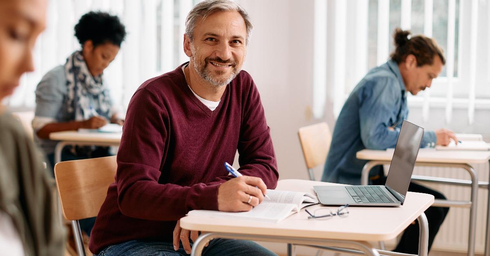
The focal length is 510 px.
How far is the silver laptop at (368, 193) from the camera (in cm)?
146.8
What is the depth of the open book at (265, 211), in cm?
125.5
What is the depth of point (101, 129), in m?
2.906
